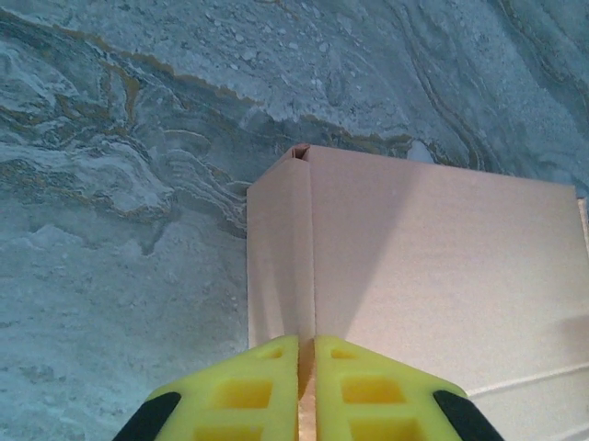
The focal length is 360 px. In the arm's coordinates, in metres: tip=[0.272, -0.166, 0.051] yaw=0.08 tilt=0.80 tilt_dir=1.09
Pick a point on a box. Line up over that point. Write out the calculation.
Box: pixel (448, 270)
Going straight down, the gripper lands at: (252, 340)
Gap right in the image: about 0.045 m
Gap up in the image: about 0.023 m
Image right, in the arm's axes = (cos(yaw), sin(yaw)) = (cos(0.08), sin(0.08)) = (0.997, 0.080)
Image up, in the arm's axes = (-sin(yaw), cos(yaw)) = (-0.080, 0.997)
Move = gap right * image right + gap up * image up = 0.045 * (0.997, 0.080) + 0.023 * (-0.080, 0.997) = (0.043, 0.027) m
Target = tip + move = (0.272, -0.166) + (0.043, 0.027) = (0.315, -0.139) m
Length of the move = sqrt(0.043^2 + 0.027^2) = 0.051 m
Lined up to begin with (within 0.02 m)? 0.051 >= 0.02, so no
